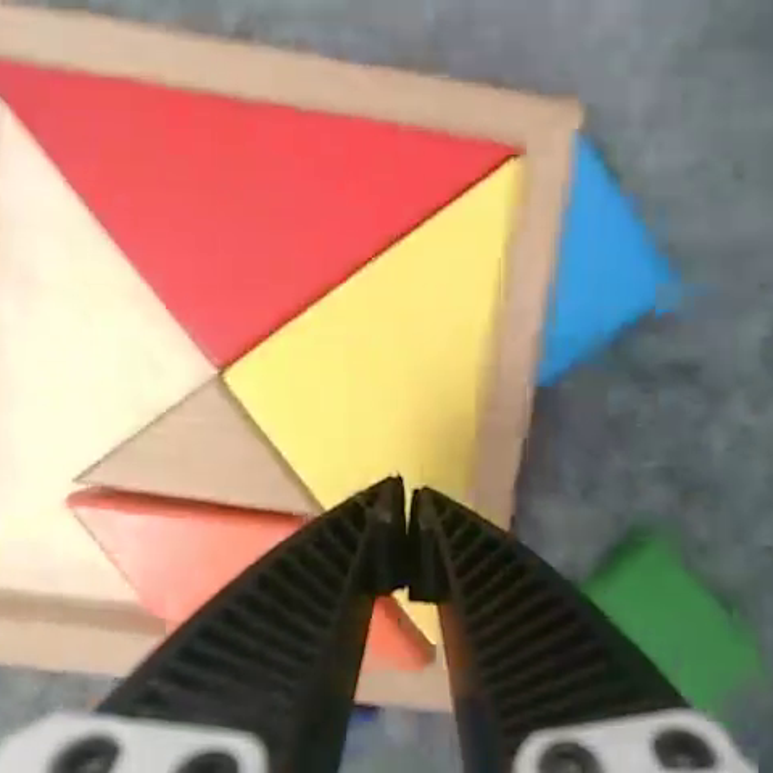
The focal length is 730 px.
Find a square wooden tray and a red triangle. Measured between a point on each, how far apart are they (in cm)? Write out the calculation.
Square wooden tray: pixel (24, 596), depth: about 14.7 cm
Red triangle: pixel (243, 208), depth: about 13.5 cm
Gap in the image plane: about 8.8 cm
Depth gap = 14.7 - 13.5 = 1.2 cm
Distance = sqrt(gap in the image plane^2 + depth gap^2) = sqrt(8.8^2 + 1.2^2) = 8.9 cm
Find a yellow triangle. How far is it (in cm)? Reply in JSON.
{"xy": [364, 390], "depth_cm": 13.9}
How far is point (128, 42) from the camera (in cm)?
13.2
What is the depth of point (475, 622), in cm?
9.4
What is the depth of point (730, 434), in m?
0.15
